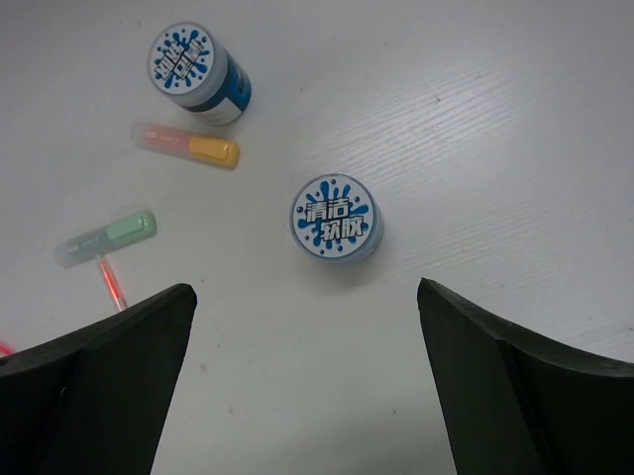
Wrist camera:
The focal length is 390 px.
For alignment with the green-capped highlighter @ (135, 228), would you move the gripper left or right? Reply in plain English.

The lateral correction needed for the green-capped highlighter @ (135, 228) is to the left.

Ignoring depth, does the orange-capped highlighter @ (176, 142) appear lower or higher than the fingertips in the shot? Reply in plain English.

In the shot, the orange-capped highlighter @ (176, 142) appears higher than the fingertips.

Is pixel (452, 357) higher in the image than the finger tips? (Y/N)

N.

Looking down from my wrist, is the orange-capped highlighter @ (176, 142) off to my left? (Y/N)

Y

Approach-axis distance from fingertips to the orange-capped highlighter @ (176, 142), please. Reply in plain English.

In the gripper's forward direction, the gap from the tips to the orange-capped highlighter @ (176, 142) measures 23.5 centimetres.

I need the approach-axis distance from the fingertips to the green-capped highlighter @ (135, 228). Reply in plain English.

Only counting the approach direction, the green-capped highlighter @ (135, 228) is forward of the fingertip plane by 17.3 centimetres.

